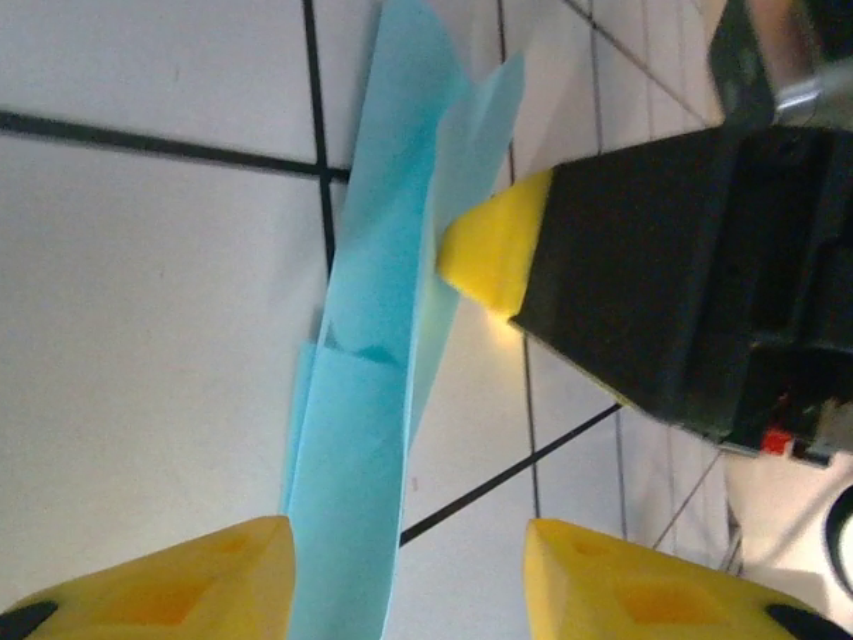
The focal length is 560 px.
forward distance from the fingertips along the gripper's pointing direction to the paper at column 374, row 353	2.4 inches
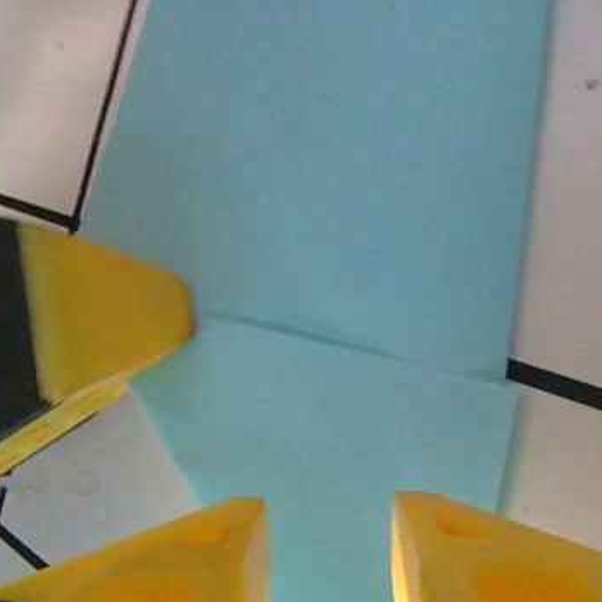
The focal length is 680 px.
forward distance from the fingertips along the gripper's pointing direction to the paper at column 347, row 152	3.5 inches
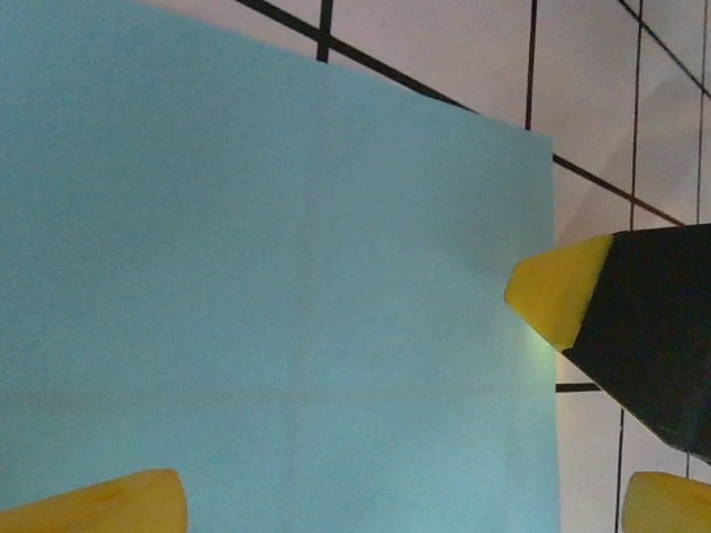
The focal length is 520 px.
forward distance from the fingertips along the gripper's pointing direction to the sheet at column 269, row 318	2.0 inches
